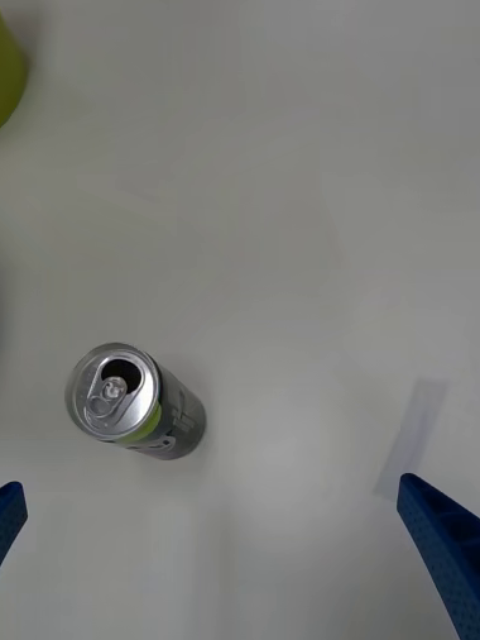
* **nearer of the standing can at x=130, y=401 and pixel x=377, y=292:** The standing can at x=130, y=401.
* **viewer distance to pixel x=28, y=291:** 40.6 centimetres.
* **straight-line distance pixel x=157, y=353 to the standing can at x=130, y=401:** 11.8 centimetres.
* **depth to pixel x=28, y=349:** 38.6 centimetres.
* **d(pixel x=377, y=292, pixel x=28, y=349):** 26.9 centimetres.
